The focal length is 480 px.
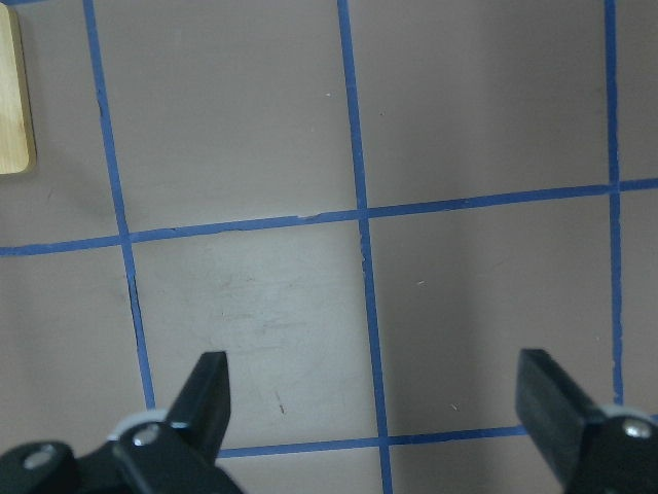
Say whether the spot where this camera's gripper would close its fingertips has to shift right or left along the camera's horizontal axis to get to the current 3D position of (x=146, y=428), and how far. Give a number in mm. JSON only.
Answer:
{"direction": "left", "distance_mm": 51}

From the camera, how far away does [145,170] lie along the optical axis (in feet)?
1.540

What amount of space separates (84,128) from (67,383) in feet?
0.864

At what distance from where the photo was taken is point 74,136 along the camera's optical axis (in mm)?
467

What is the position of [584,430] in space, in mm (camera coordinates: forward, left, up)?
(107, -55, -41)

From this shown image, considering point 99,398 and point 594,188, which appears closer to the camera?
point 594,188

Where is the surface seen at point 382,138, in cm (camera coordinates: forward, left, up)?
(45.6, -4.3, 10.1)

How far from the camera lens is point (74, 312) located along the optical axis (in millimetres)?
491

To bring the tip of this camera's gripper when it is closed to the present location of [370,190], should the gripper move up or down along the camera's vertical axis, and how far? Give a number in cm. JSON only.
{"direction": "up", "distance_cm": 9.1}

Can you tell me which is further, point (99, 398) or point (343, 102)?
point (99, 398)

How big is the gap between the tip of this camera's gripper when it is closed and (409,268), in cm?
31.9

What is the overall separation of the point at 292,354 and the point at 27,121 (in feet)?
1.127

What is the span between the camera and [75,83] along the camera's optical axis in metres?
0.461

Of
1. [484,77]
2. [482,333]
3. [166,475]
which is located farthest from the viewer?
[482,333]

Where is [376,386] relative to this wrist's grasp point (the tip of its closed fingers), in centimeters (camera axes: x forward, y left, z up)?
(33.0, -2.8, -10.5)

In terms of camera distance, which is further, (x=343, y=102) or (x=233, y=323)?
(x=233, y=323)

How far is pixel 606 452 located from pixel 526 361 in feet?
0.149

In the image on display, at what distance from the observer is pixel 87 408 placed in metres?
0.505

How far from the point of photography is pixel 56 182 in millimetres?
474

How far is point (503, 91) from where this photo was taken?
44.6 cm

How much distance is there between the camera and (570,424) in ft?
0.364

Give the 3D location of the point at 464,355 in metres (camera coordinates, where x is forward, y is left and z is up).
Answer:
(0.481, -0.127, -0.110)

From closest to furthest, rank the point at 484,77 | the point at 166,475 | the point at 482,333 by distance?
the point at 166,475
the point at 484,77
the point at 482,333

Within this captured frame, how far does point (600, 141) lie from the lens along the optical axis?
44.8 cm

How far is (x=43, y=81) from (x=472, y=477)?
22.91 inches

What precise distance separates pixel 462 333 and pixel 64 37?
1.571ft

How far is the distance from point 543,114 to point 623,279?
177 millimetres
